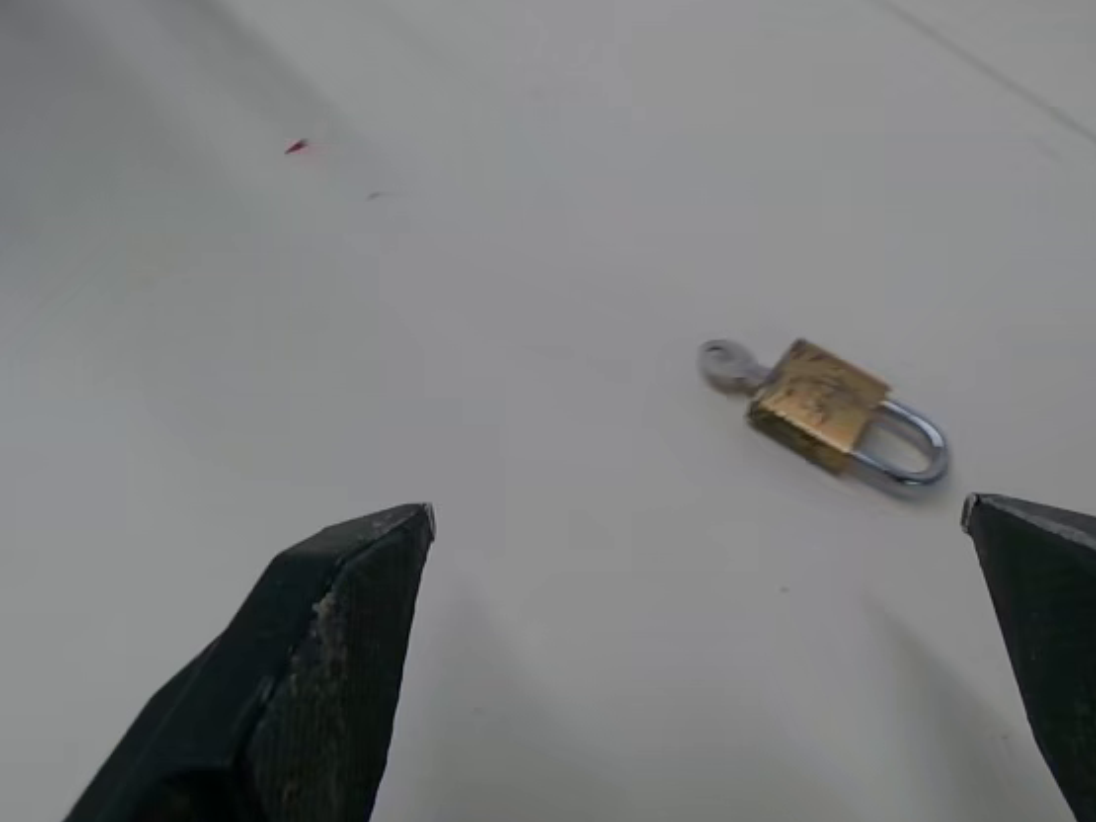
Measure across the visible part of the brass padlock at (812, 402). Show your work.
Real span ≈ 6.2 cm
Edges: (703, 343), (945, 474)
Span in the image = √((945 − 703)² + (474 − 343)²) = 275 px
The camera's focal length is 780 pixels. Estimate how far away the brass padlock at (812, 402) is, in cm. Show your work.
Distance from the camera = focal length × real span ÷ span in the image = 780 × 6.2 ÷ 275 = 17.6 cm
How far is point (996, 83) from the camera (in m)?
0.272
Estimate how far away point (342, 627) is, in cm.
7.3
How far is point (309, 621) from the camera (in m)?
0.066
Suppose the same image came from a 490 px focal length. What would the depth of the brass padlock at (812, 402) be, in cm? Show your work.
Distance from the camera = focal length × real span ÷ span in the image = 490 × 6.2 ÷ 275 = 11.0 cm
